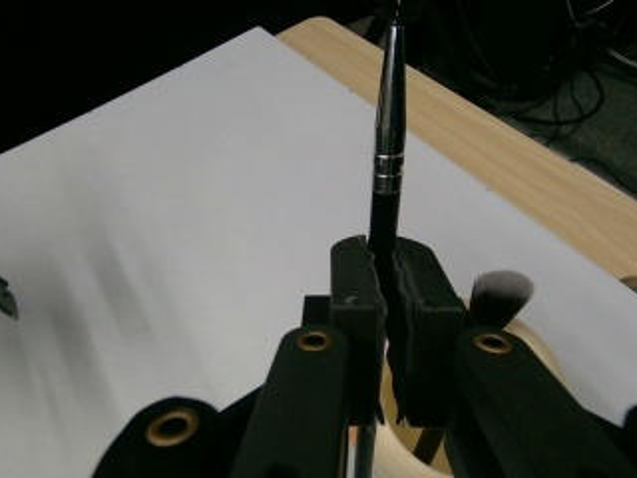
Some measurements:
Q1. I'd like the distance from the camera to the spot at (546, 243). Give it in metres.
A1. Estimated at 0.342 metres.

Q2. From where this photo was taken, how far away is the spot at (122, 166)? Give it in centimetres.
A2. Looks like 47.4 centimetres.

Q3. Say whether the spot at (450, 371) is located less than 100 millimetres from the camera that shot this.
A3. Yes.

